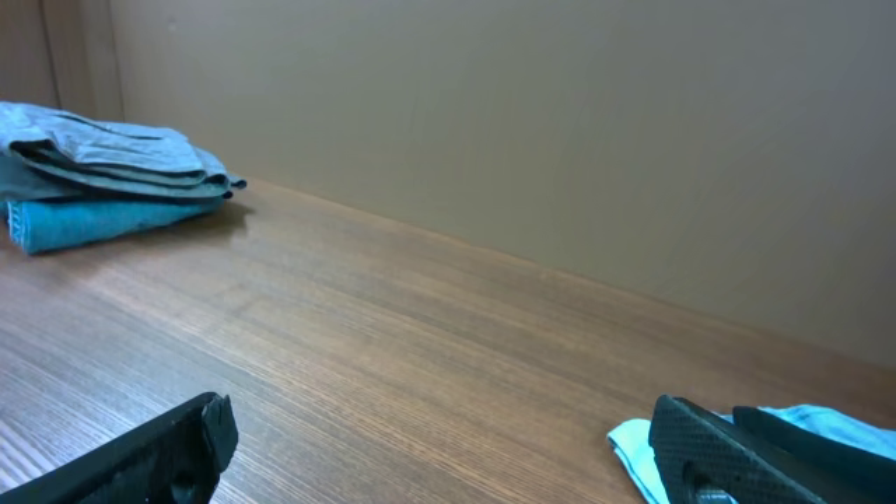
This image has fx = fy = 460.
Horizontal and vertical move so the jaws point at the pale blue cloth @ 822,420?

Right: 32.0 cm, then down: 21.9 cm.

With 10 cm more along my pointing direction, would I still be short of the pale blue cloth @ 822,420? Reply YES or NO.

YES.

